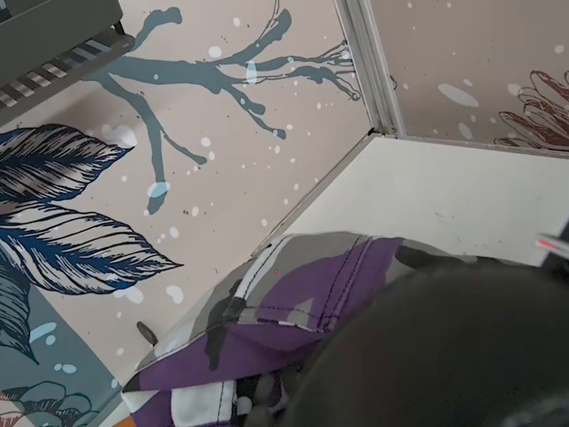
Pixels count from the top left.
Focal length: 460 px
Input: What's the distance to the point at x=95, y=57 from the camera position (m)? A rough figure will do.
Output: About 0.36 metres.
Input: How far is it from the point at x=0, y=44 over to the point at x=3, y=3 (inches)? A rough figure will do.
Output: About 5 inches.
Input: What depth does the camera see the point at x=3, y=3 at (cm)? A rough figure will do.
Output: About 39 centimetres.
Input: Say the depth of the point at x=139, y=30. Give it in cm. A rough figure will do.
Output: About 53 centimetres.
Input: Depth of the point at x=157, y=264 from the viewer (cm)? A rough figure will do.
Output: About 61 centimetres.
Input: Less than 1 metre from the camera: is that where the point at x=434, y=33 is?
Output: Yes.
